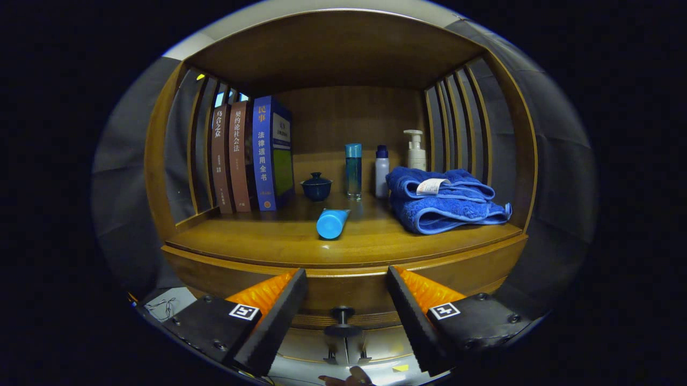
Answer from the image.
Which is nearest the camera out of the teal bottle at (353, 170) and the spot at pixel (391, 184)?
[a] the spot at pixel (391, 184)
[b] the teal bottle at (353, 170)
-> [a]
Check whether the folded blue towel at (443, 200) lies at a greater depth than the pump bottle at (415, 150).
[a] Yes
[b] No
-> [b]
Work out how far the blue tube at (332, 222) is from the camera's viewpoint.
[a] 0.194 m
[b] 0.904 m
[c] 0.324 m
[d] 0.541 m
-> [a]
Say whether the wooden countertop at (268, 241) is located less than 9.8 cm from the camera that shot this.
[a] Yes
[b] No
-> [b]
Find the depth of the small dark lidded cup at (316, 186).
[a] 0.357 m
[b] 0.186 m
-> [a]
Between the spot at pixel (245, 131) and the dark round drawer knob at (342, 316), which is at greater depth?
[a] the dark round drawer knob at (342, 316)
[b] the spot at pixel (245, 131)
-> [b]
